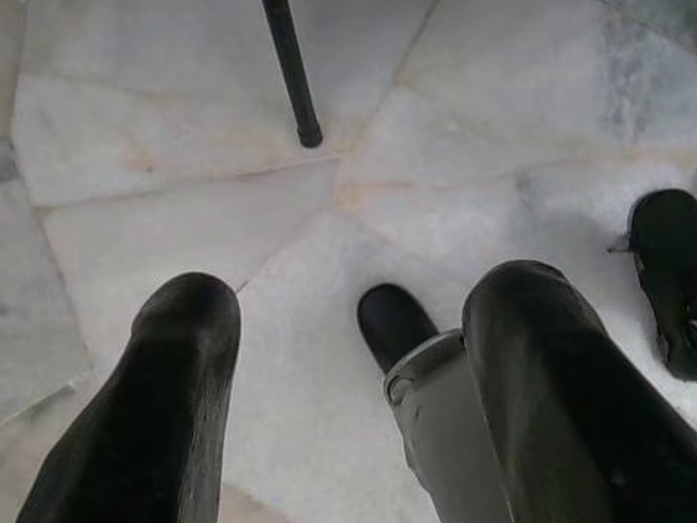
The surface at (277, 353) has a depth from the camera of 61.1 centimetres.
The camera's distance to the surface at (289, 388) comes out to 61.0 centimetres.
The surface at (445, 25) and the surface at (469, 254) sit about 23.8 centimetres from each other.
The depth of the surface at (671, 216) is 58.5 centimetres.
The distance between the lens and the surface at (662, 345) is 59.3 centimetres.
